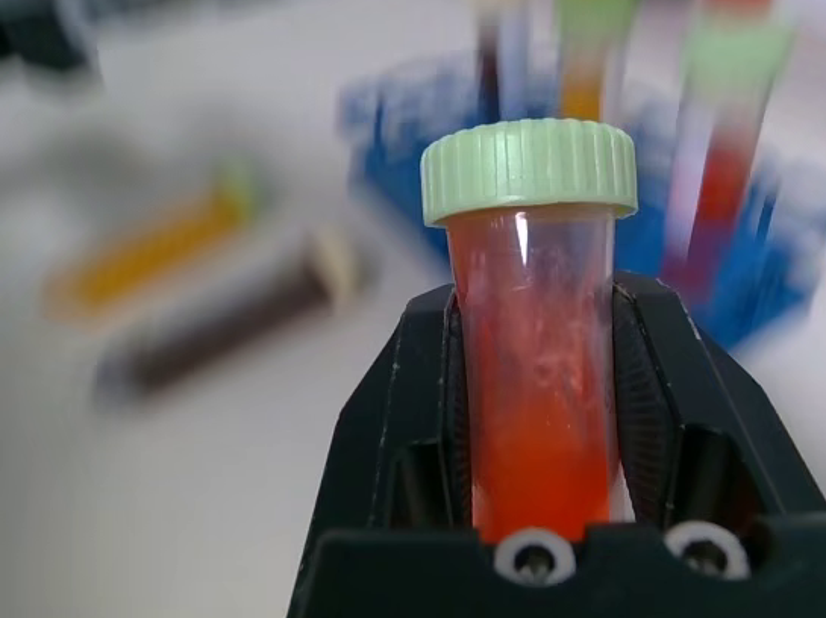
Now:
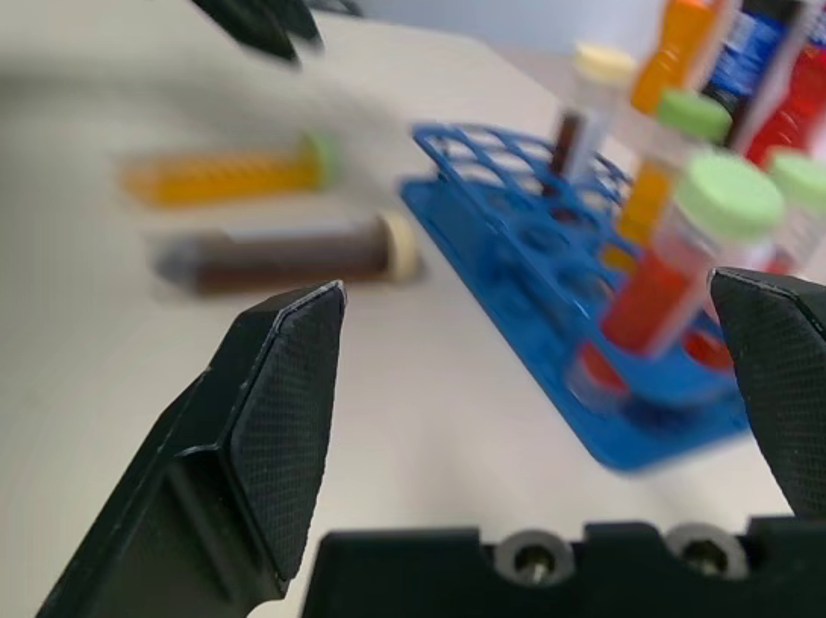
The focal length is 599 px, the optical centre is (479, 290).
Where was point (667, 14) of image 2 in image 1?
out of view
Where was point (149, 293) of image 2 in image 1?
[93, 415]
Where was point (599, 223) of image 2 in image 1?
hidden
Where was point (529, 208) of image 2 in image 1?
hidden
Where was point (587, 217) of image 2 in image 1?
hidden
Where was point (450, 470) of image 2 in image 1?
hidden
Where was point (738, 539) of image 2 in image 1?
on the gripper
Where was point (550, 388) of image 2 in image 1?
hidden
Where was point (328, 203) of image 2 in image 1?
[260, 236]
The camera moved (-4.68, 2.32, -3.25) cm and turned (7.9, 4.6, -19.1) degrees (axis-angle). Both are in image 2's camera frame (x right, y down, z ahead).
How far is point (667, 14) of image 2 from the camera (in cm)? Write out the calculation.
In image 1: out of view, so can't triangulate
Depth ≈ 67.5 cm
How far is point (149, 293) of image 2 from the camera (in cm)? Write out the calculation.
In image 1: (93, 415)
Lens distortion: small
With the camera's turn undone = (93, 415) rotated by (-7.9, -4.6, 19.1) degrees = (-25, 357)
Shift in x = -25 - 149 = -174 px
Pixels from centre = -25 - 479 = -504 px
Depth = (focal length × move right - pixels from centre × move ahead) / shift = (599 × (-4.68) - (-504) × (-3.25)) / (-174) = (-2803.32 - 1638) / (-174) = -4441.32 / (-174) = 25.5 cm
